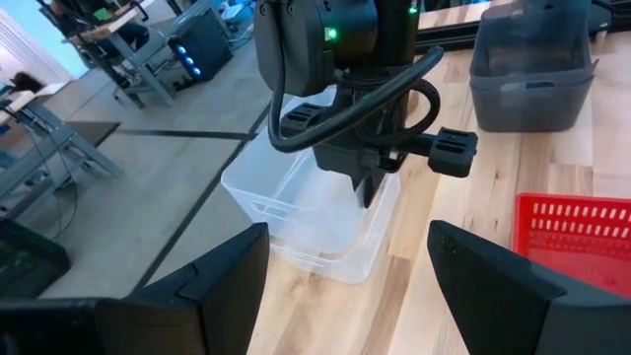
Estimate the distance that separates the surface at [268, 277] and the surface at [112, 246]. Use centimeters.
213.4
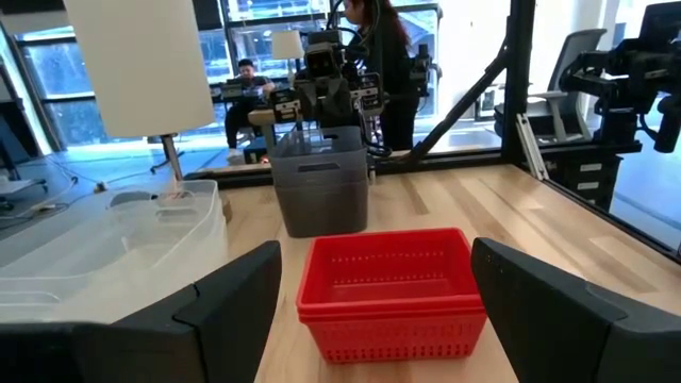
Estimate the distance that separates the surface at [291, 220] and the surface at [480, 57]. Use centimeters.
418.9
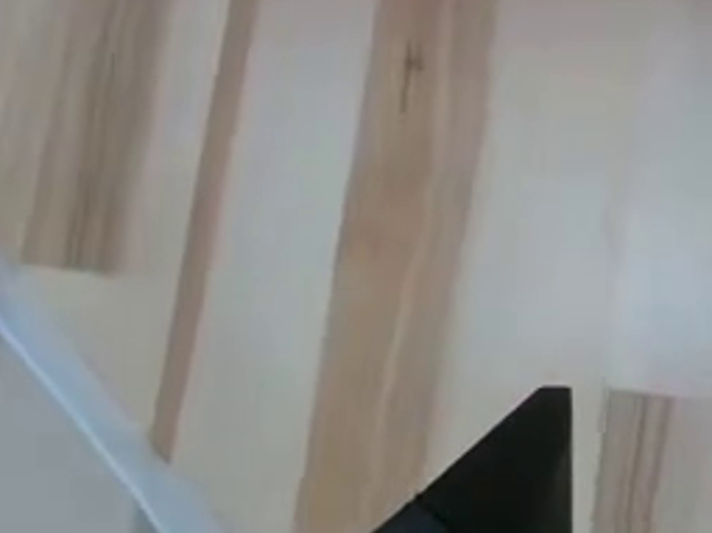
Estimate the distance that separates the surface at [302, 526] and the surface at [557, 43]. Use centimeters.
17.7
